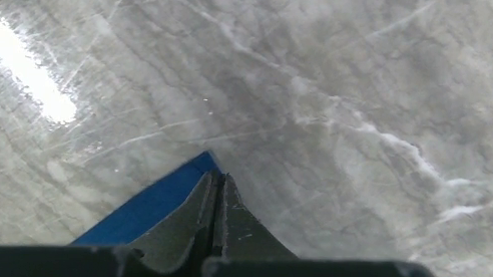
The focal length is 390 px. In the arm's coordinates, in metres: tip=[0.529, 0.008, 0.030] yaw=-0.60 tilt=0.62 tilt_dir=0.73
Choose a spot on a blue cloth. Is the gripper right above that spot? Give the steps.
Blue cloth: at (164, 196)
Spot straight below the gripper: (216, 169)
Gap right in the picture ~ -0.021 m
Gap up in the picture ~ -0.010 m
Picture right, in the arm's axes = (cos(yaw), sin(yaw)) = (cos(-0.60), sin(-0.60)) = (0.825, -0.565)
Picture up, in the arm's axes = (-sin(yaw), cos(yaw)) = (0.565, 0.825)
Move = gap right * picture right + gap up * picture up = -0.021 * (0.825, -0.565) + (-0.010) * (0.565, 0.825) = (-0.023, 0.004) m
Target = tip + move = (0.529, 0.008) + (-0.023, 0.004) = (0.506, 0.012) m
Distance to move = sqrt((-0.023)**2 + 0.004**2) = 0.023 m
Lined up (within 0.02 m)? 0.023 >= 0.02, so no
